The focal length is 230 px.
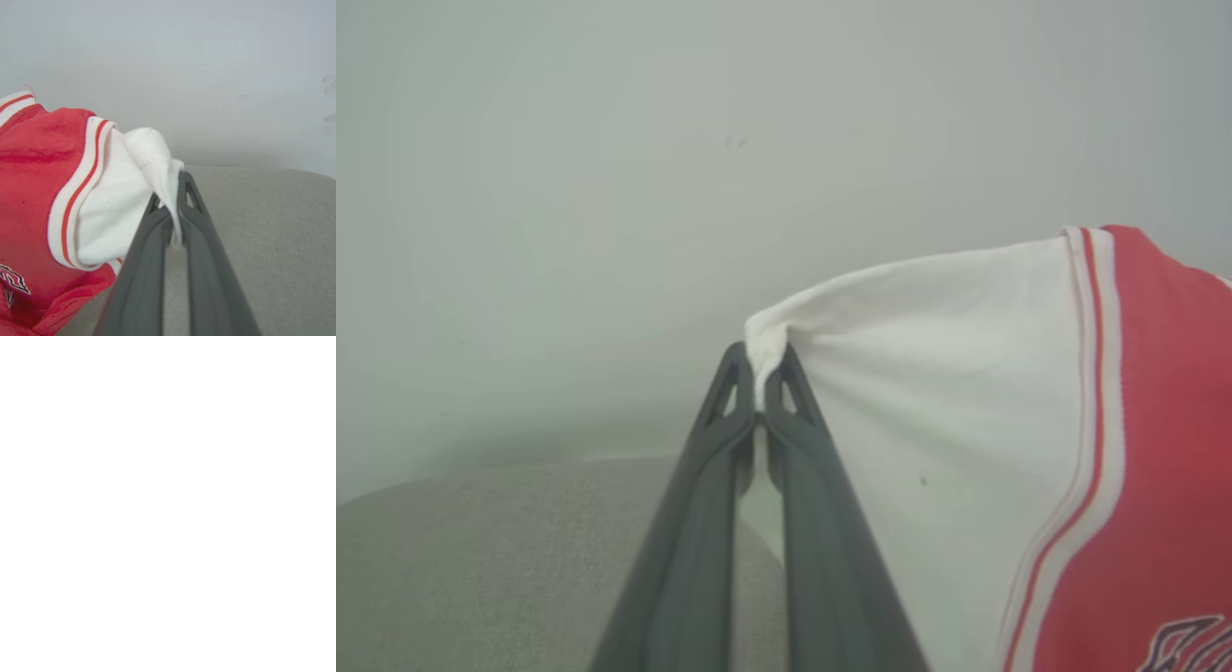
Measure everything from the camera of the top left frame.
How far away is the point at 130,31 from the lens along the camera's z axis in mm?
409

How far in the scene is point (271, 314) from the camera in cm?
27.8

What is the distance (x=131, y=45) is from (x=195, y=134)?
0.247 meters

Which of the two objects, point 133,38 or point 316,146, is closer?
point 133,38

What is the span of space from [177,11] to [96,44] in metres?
0.162

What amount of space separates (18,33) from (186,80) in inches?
13.04

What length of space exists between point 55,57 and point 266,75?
1.392ft

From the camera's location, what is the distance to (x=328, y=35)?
0.390 m

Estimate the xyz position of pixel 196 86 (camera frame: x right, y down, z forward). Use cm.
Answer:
(6.0, -17.3, 47.8)

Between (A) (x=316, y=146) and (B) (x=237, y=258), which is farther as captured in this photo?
(A) (x=316, y=146)

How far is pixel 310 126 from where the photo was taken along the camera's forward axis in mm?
532

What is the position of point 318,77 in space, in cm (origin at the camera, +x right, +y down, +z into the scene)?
(30.5, -18.4, 44.5)

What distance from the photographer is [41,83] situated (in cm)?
49.5

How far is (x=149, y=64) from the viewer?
450mm

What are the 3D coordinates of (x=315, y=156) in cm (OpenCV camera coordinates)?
(39.7, -3.3, 60.1)

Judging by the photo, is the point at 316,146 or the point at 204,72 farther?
the point at 316,146

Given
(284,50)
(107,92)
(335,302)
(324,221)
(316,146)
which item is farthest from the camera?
(316,146)

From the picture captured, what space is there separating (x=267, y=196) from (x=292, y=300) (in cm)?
16.6

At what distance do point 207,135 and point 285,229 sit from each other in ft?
0.975

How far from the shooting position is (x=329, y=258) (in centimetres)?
32.4

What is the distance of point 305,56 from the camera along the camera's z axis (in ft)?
1.376

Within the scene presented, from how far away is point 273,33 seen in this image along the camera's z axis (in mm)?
395

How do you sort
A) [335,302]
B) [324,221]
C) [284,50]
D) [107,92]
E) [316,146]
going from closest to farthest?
1. [335,302]
2. [324,221]
3. [284,50]
4. [107,92]
5. [316,146]
